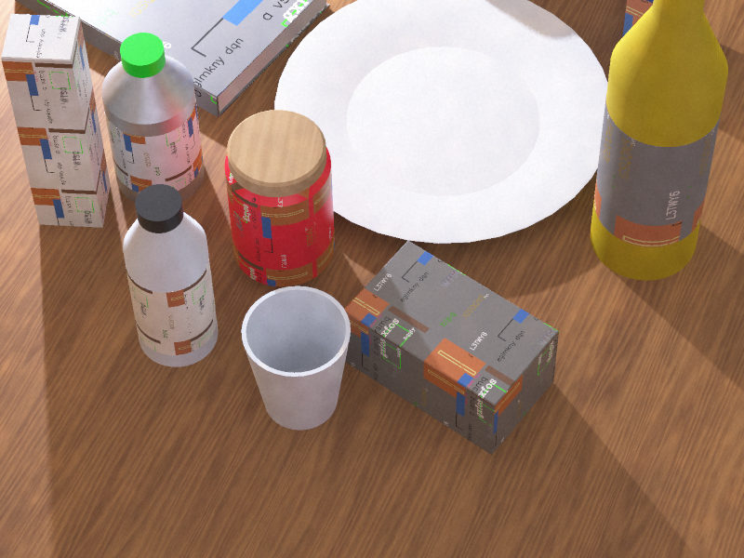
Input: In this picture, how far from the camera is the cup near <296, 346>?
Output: About 147 cm.
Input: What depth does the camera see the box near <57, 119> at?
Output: About 146 cm.
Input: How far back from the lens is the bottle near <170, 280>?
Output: About 141 cm.
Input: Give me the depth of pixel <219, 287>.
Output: About 153 cm.
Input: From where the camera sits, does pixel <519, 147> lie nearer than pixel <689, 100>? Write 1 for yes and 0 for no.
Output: 0
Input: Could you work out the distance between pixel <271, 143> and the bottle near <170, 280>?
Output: About 12 cm.
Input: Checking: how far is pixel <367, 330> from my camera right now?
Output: About 144 cm.
